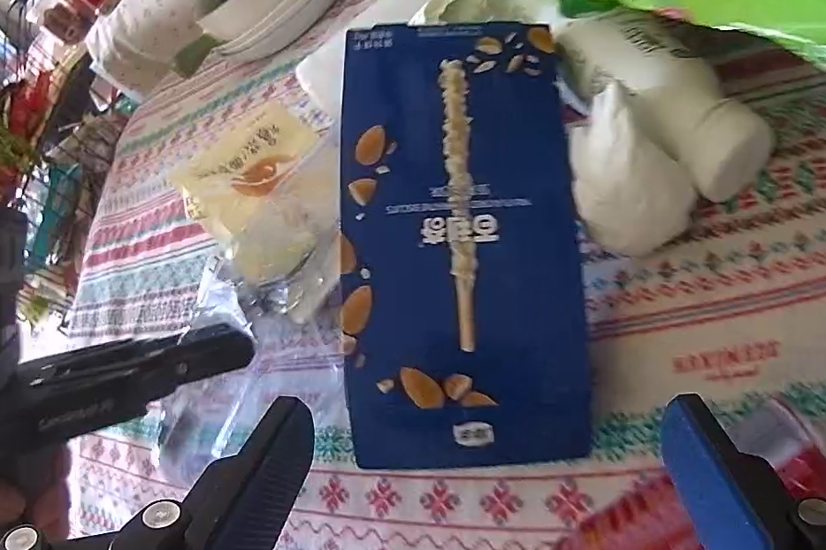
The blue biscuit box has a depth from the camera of 19.5 centimeters.
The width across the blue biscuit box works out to 8.7 centimeters.
